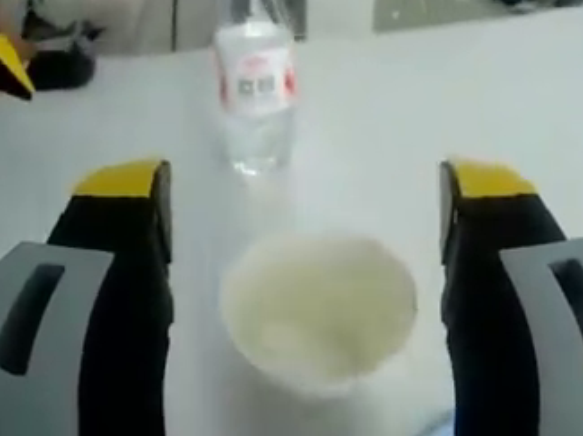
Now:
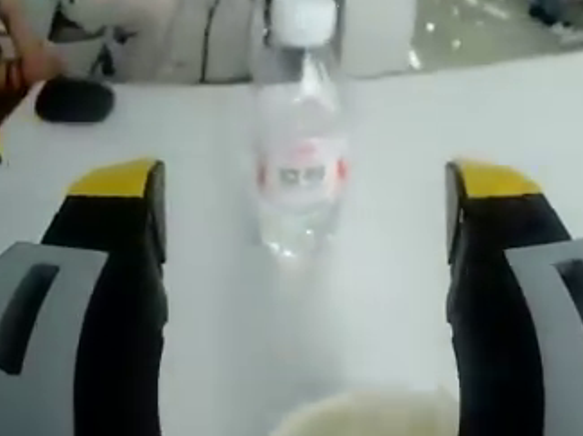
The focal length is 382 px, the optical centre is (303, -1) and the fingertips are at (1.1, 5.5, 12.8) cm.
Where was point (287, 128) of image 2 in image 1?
[241, 47]
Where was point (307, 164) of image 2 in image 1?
[259, 75]
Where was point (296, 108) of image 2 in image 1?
[248, 28]
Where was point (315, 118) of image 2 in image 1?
[264, 34]
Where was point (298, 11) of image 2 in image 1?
out of view
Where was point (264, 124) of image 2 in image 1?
[222, 51]
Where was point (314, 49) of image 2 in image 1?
out of view
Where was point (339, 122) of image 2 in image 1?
[284, 41]
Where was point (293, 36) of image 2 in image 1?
out of view
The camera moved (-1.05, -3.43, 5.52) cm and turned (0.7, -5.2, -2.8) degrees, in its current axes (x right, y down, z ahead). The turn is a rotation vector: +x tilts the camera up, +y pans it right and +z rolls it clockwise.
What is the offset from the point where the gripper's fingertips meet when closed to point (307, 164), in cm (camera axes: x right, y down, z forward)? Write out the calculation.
Same point in image 1: (259, 75)
Lens distortion: too large to triangulate
Depth by eye ≈ 18.4 cm
Right of the camera ≈ 0.2 cm
Down from the camera ≈ 8.5 cm
Offset = (right, down, depth) − fingertips = (0.2, 8.5, 18.4) − (1.1, 5.5, 12.8) = (-0.9, 3.0, 5.6) cm
If I closed now, would that point be between the fingertips? no
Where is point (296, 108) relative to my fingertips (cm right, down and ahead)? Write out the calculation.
Same point in image 1: (248, 28)
Lens distortion: small
With the camera's turn undone = (248, 28) rotated by (-0.7, 5.2, 2.8) degrees = (282, 31)
Parallax in y = 31 − 108 = -77 px
Pixels from centre = 31 − (-1) = 32 px
Depth = (focal length × move down − pixels from centre × move ahead) ÷ parallax = (382 × (-3.43) − 32 × 5.52) ÷ (-77) = (-1310.26 − 176.64) ÷ (-77) = -1486.9 ÷ (-77) = 19.3 cm
Right of the camera ≈ -0.3 cm
Down from the camera ≈ 5.7 cm
Offset = (right, down, depth) − fingertips = (-0.3, 5.7, 19.3) − (1.1, 5.5, 12.8) = (-1.4, 0.2, 6.5) cm
If I closed now, would that point be between the fingertips? no
